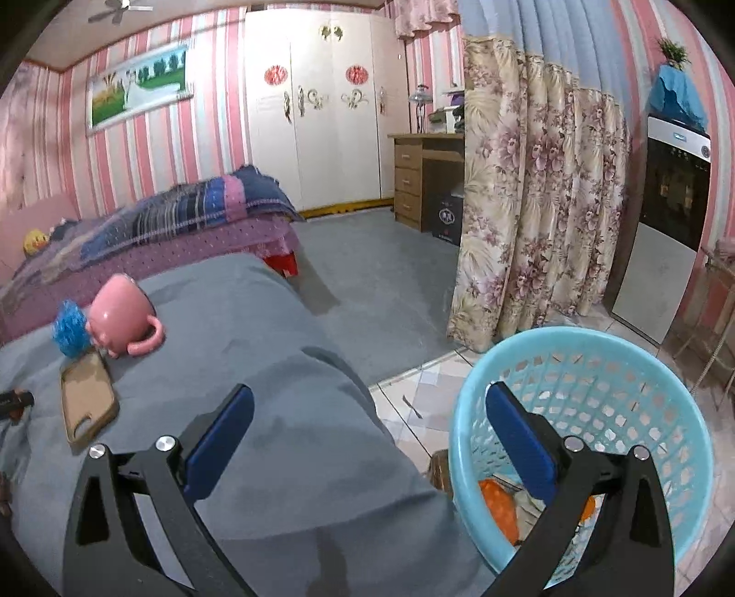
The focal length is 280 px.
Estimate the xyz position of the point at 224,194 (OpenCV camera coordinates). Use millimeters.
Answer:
(-590, -438, 993)

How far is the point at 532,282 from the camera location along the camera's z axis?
79.2 centimetres

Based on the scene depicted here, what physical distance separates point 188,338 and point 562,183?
3.061ft

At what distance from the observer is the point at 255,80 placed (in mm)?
1693

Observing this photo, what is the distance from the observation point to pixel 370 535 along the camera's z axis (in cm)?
10.7

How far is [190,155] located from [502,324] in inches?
120.77

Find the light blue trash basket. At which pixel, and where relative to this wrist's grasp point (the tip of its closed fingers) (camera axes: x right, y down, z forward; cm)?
[597,368], offset (23.5, 3.2, 8.5)

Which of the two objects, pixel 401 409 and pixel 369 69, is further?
pixel 369 69

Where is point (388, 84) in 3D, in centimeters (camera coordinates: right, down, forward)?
(19.9, -212.4, 216.6)

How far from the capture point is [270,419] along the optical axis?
6.77 inches

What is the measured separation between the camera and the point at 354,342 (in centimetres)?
100.3

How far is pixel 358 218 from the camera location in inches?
94.31

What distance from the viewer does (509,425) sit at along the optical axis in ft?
0.278

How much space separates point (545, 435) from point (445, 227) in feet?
6.286

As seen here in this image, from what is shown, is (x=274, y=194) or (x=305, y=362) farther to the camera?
(x=274, y=194)

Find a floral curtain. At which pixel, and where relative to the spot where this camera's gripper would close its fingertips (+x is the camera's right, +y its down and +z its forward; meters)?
(528,207), offset (0.435, -0.293, 0.522)

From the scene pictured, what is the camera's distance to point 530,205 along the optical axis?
64.6 centimetres

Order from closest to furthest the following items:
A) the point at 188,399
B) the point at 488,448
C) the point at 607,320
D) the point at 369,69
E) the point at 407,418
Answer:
the point at 188,399 < the point at 488,448 < the point at 407,418 < the point at 607,320 < the point at 369,69

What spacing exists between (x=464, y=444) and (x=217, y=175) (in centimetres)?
315.0
